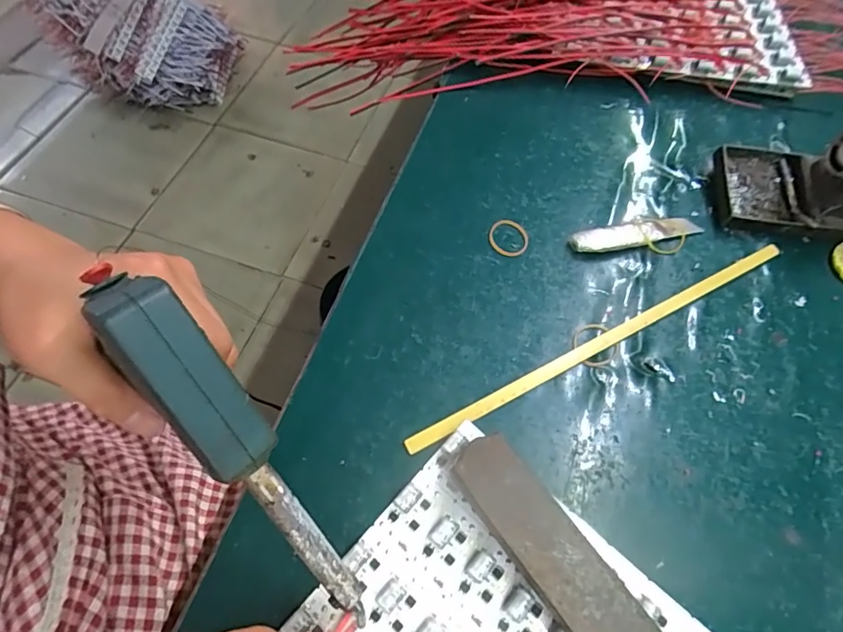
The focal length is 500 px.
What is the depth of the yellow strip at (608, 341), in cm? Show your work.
Edge pixels: (406, 449), (776, 246)
True span across the view ≈ 28.4 cm
Span in the image = √((776 - 406)² + (449 - 246)²) = 422 px
Depth = focal length × true span / span in the image = 500 × 28.4 / 422 = 33.6 cm
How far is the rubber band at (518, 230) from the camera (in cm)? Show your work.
Edge pixels: (487, 238), (529, 238)
True span across the view ≈ 3.1 cm
Span in the image = 529 - 487 = 42 px
Depth = focal length × true span / span in the image = 500 × 3.1 / 42 = 36.9 cm
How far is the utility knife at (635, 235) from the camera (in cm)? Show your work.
Edge pixels: (568, 244), (700, 227)
True span across the view ≈ 10.0 cm
Span in the image = √((700 - 568)² + (244 - 227)²) = 133 px
Depth = focal length × true span / span in the image = 500 × 10.0 / 133 = 37.6 cm
